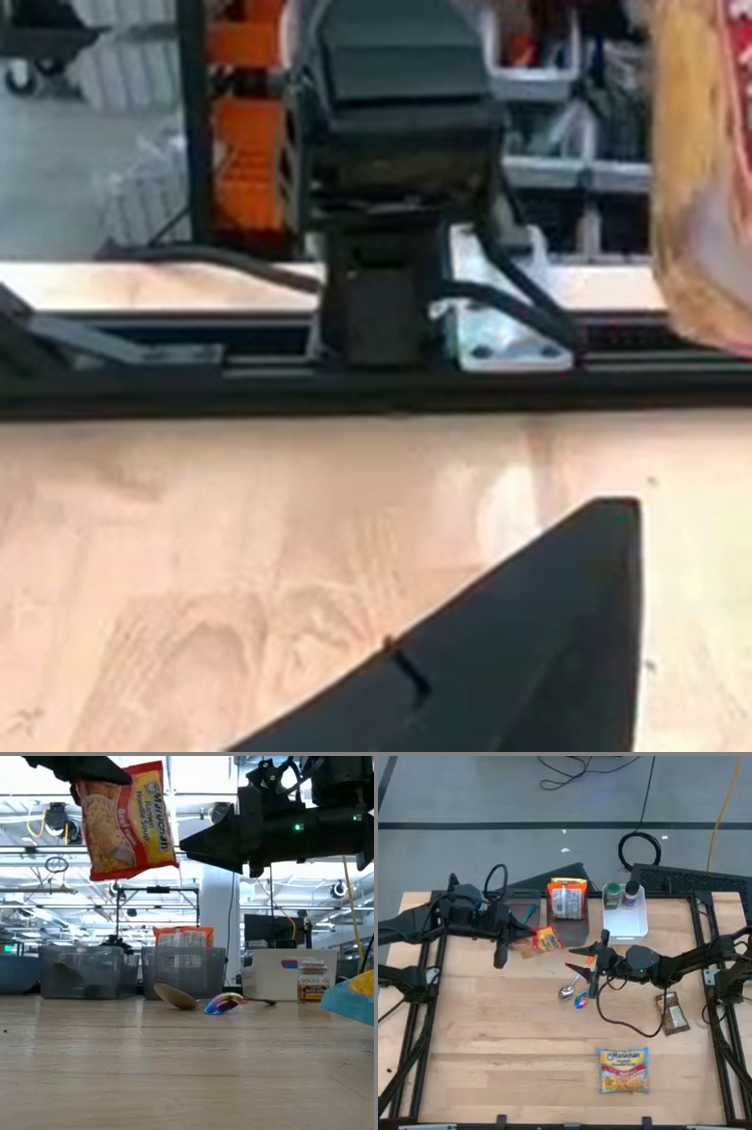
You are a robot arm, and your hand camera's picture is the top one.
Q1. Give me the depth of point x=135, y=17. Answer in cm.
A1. 259.2

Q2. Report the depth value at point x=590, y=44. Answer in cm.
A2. 211.1

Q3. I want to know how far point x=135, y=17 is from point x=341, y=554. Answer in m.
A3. 2.308

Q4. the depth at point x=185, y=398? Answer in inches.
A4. 21.9

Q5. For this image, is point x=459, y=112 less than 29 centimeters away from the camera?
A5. no

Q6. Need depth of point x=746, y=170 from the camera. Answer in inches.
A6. 6.0

